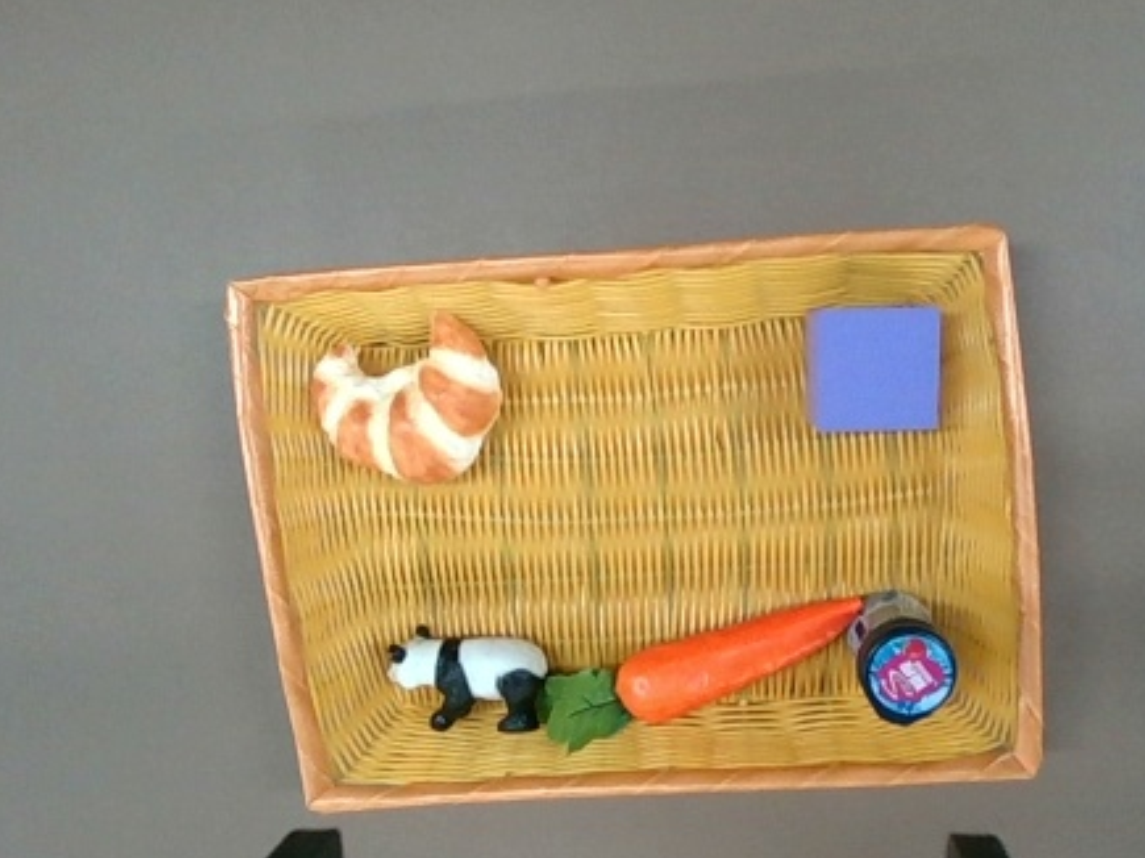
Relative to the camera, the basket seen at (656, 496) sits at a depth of 58 cm.
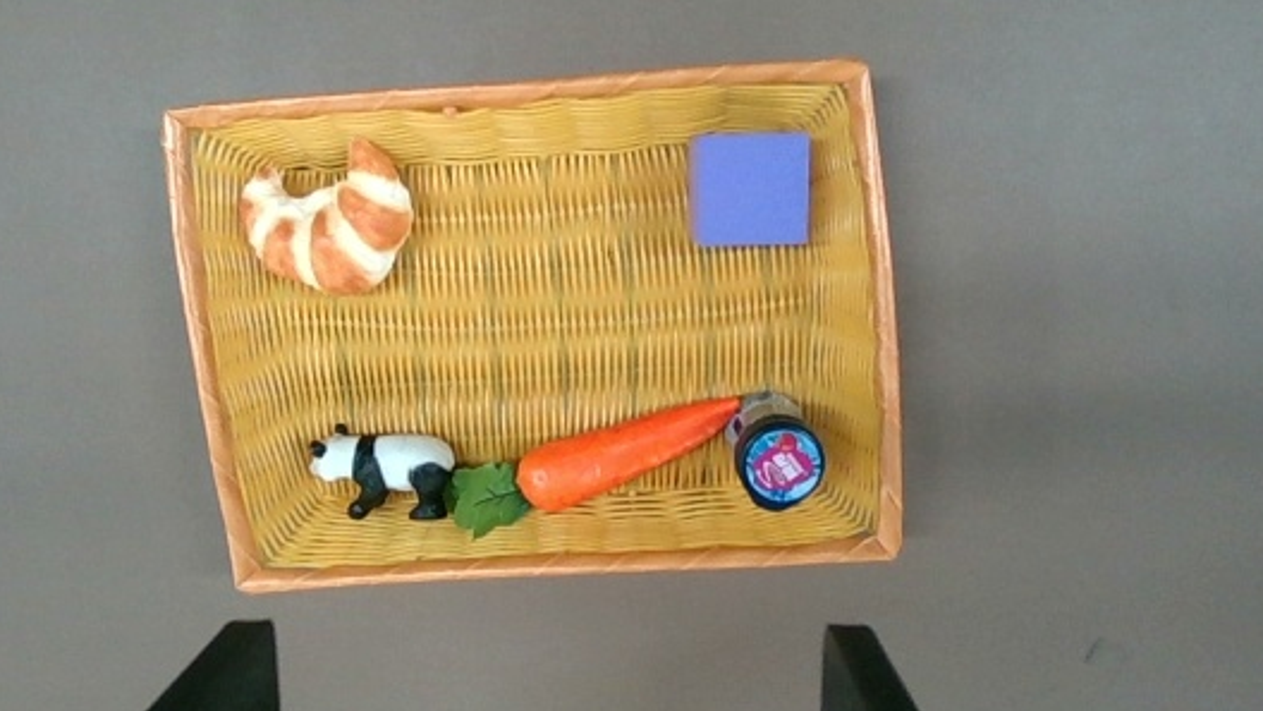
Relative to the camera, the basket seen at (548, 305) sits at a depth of 59 cm.
